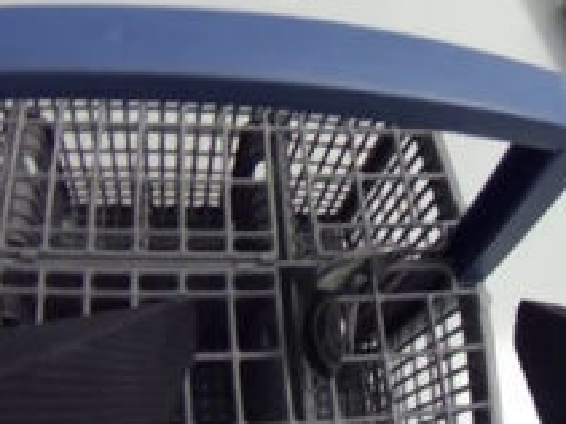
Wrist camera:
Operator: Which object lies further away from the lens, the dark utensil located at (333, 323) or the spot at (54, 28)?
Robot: the dark utensil located at (333, 323)
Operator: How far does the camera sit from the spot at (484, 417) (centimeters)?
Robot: ~17.8 centimetres
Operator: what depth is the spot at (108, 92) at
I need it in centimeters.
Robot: ~9.6 centimetres
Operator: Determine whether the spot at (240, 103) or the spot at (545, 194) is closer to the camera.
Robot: the spot at (240, 103)
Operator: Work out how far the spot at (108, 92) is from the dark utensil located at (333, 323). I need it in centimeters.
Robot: ~10.6 centimetres
